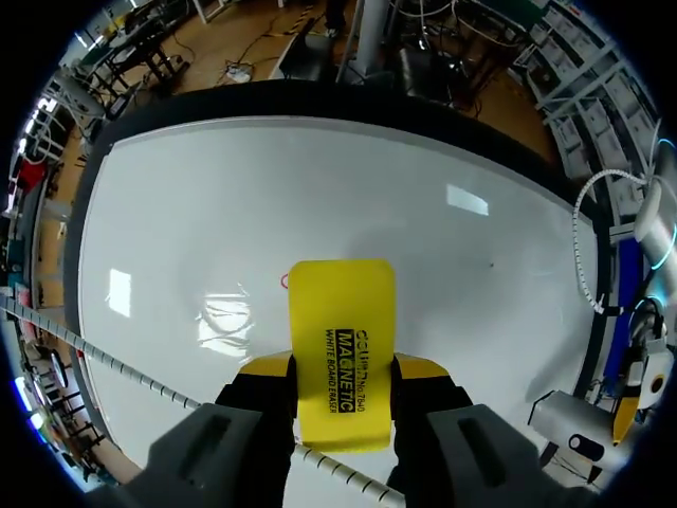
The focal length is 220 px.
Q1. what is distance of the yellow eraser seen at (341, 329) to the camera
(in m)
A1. 0.090 metres or so.

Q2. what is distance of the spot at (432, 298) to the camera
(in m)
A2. 0.181 metres or so.

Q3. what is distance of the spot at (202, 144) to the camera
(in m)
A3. 0.178 metres or so.

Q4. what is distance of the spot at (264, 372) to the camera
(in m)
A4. 0.077 metres or so.

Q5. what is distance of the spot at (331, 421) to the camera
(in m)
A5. 0.085 metres or so.

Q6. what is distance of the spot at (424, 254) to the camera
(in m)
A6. 0.183 metres or so.

